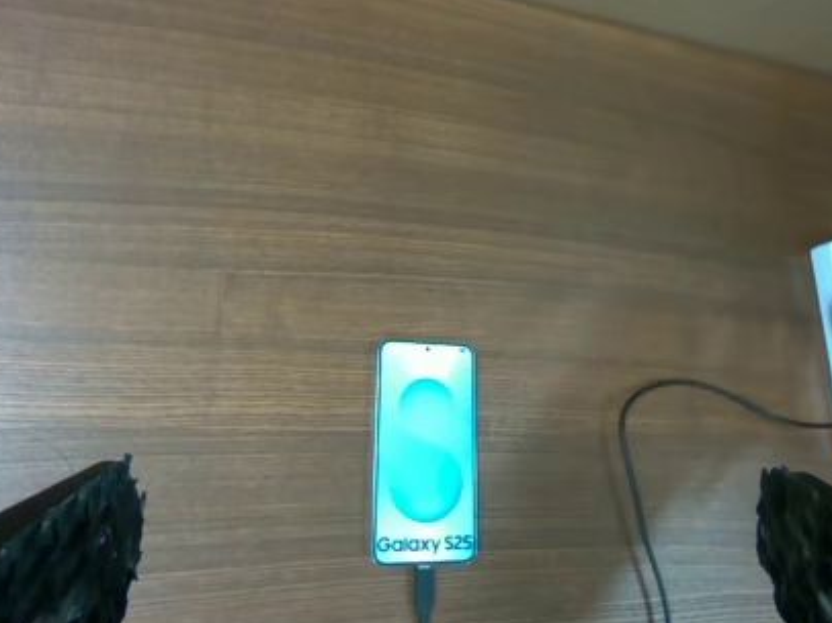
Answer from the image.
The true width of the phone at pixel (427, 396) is 0.071 metres.
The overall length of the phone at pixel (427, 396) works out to 0.144 metres.
